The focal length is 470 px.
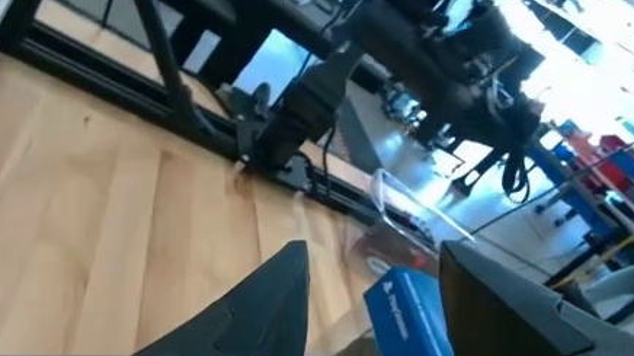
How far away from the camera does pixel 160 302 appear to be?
16.73 inches

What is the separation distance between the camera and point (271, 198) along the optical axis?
666 millimetres

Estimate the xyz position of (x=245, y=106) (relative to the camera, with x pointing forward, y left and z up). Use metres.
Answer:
(0.776, 0.117, 0.117)

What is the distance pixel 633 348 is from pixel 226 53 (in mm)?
1010

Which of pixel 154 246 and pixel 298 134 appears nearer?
pixel 154 246

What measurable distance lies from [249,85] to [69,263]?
69.4 centimetres

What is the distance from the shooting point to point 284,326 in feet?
0.243

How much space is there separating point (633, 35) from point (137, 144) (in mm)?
6130

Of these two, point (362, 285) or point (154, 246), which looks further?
point (362, 285)

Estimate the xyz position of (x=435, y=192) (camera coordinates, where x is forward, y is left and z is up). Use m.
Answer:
(4.106, -1.048, -0.129)

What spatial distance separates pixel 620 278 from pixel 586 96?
8.938 feet

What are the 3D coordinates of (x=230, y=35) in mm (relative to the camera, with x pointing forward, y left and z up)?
(976, 177, 294)

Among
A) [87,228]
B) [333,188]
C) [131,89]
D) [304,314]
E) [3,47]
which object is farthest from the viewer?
[333,188]

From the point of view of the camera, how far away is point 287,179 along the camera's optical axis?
2.286 ft

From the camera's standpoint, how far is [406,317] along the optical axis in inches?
12.89

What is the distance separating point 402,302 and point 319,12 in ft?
2.978

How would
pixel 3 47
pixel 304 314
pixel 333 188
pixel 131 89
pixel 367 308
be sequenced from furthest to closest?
1. pixel 333 188
2. pixel 131 89
3. pixel 3 47
4. pixel 367 308
5. pixel 304 314

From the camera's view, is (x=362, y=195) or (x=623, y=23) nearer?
(x=362, y=195)

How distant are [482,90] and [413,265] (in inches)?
12.77

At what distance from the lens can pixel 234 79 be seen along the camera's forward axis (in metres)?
1.030

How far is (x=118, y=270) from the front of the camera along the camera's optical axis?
16.53 inches

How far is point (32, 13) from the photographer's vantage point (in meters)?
0.514

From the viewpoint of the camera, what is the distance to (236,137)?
0.680m
